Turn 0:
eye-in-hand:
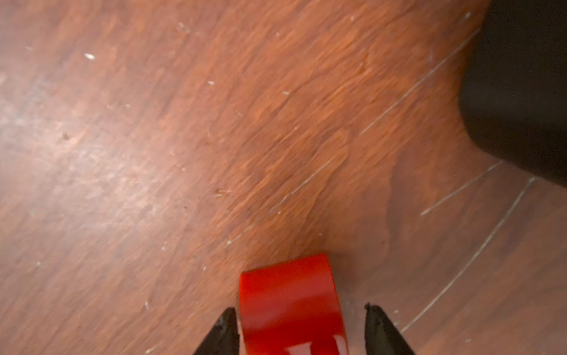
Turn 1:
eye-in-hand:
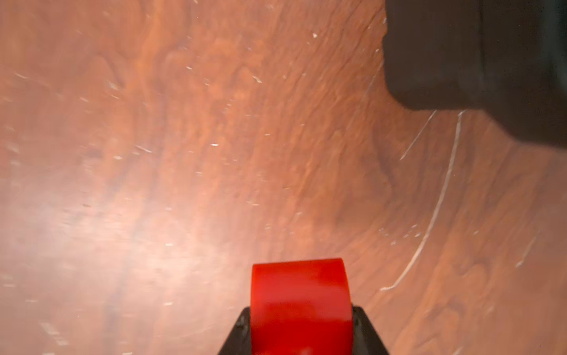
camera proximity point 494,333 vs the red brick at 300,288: red brick at 300,288
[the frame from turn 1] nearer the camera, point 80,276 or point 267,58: point 267,58
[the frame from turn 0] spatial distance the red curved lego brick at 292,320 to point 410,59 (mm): 83
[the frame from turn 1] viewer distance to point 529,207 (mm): 167
